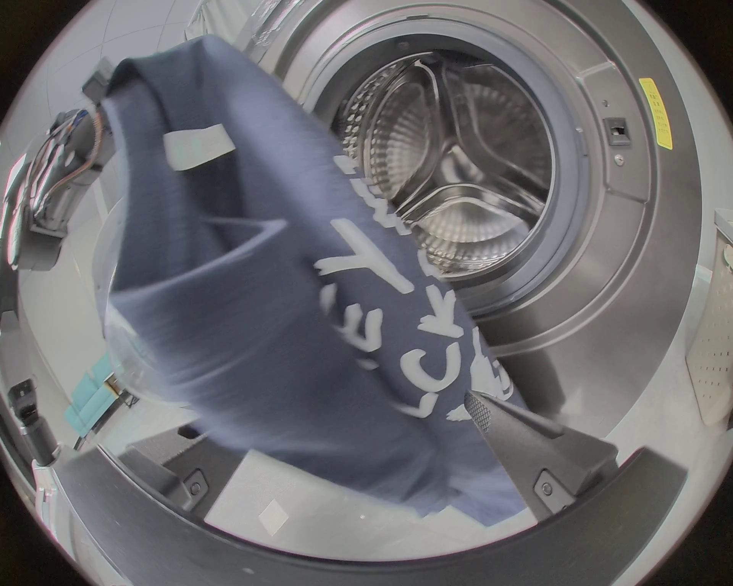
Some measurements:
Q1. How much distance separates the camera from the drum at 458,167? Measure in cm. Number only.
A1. 35.5

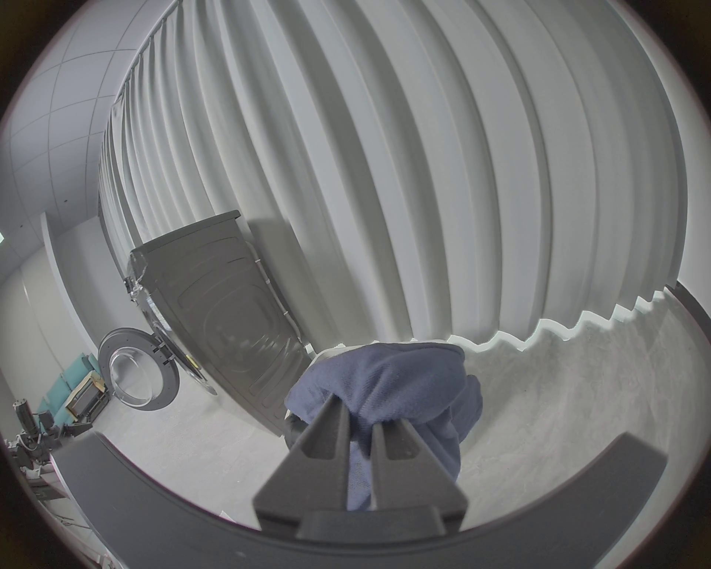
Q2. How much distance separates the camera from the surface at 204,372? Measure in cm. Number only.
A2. 47.1

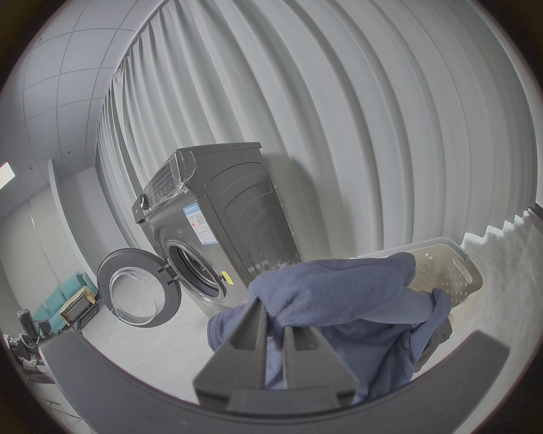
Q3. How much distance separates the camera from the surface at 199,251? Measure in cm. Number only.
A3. 42.0

